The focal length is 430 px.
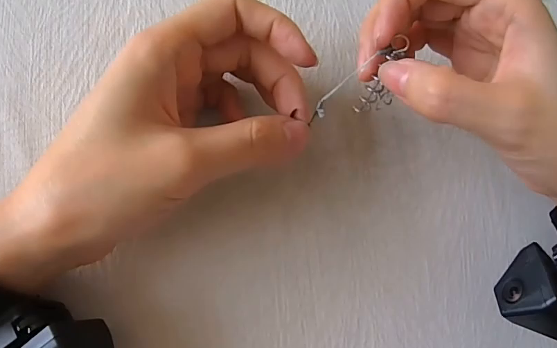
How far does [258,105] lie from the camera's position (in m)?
0.19

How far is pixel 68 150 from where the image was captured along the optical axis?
0.404 feet

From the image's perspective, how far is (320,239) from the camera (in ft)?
0.63

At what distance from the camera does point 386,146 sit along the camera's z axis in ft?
0.67

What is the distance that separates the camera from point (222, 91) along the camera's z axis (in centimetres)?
18.4

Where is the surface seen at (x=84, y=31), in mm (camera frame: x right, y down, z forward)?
(-96, -75, 193)

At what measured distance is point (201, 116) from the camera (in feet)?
0.61

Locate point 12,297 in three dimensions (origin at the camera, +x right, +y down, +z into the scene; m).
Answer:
(-0.099, 0.045, 0.132)

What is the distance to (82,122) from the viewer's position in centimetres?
12.6

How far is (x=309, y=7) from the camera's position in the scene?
212mm

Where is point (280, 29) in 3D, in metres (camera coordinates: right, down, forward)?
(0.002, -0.054, 0.153)

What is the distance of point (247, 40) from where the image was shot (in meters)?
0.17
